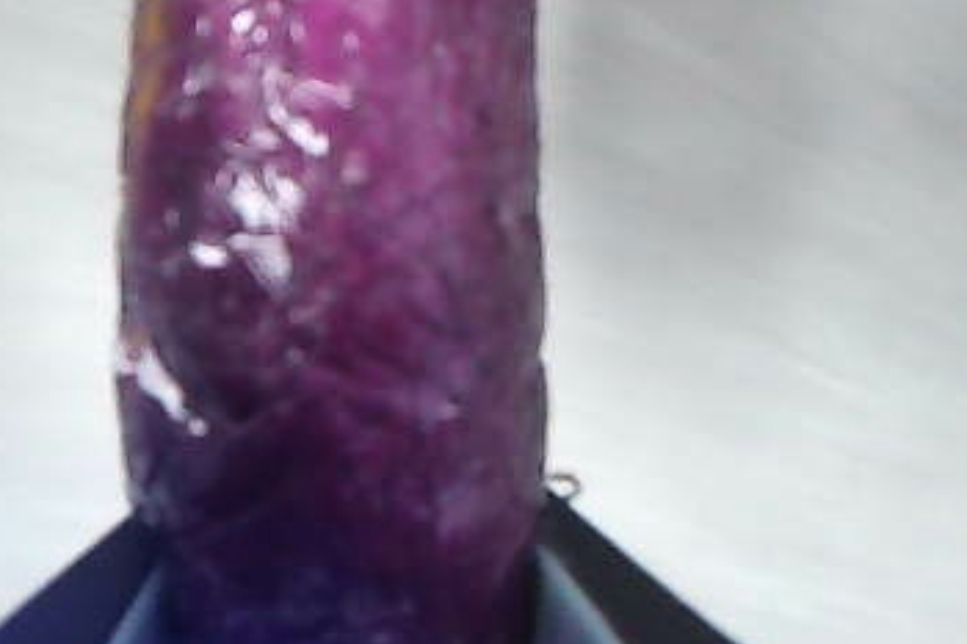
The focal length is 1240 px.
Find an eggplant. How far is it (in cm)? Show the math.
Location: (341, 225)
Edges: (123, 217), (540, 227)
Size in pixels = √((540 - 123)² + (227 - 217)²) = 417 px
Real size ≈ 3.4 cm
Distance = focal length · real size / size in pixels = 1240 · 3.4 / 417 = 10.1 cm
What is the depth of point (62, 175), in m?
0.23
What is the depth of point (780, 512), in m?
0.21
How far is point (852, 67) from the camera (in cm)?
19.7
